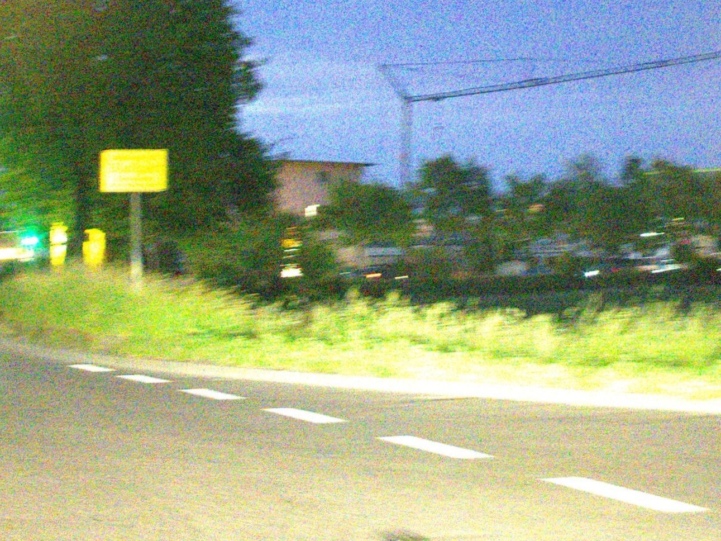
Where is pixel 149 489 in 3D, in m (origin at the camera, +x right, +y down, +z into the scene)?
(-1.29, 1.33, 11.82)

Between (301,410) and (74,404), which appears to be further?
(74,404)

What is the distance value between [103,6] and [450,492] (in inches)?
1338

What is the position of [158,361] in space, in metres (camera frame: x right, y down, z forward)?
(-2.56, 1.14, 24.31)

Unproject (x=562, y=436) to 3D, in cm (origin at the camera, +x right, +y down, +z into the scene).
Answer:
(152, 124, 1436)

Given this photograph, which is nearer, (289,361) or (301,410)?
(301,410)

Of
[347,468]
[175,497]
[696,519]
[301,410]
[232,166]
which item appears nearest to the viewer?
[696,519]

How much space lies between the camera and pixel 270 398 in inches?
739

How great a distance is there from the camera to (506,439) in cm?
1429

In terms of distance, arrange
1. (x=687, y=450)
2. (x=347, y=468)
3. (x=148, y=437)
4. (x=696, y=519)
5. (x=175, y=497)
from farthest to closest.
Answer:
1. (x=148, y=437)
2. (x=687, y=450)
3. (x=347, y=468)
4. (x=175, y=497)
5. (x=696, y=519)

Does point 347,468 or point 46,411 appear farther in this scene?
point 46,411

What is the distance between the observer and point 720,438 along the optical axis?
14.0 meters

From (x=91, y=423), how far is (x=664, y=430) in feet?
15.9

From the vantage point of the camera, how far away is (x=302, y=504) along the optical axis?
10833mm

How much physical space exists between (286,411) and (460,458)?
13.8 feet

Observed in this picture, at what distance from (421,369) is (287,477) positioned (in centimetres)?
704

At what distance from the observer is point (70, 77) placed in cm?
3933

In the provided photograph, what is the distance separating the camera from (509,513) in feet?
34.1

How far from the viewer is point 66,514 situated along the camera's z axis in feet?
35.2

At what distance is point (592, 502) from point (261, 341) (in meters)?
12.6

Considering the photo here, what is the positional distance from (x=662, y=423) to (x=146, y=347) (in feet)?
36.7

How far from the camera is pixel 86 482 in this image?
12.2m

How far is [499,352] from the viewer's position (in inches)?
834
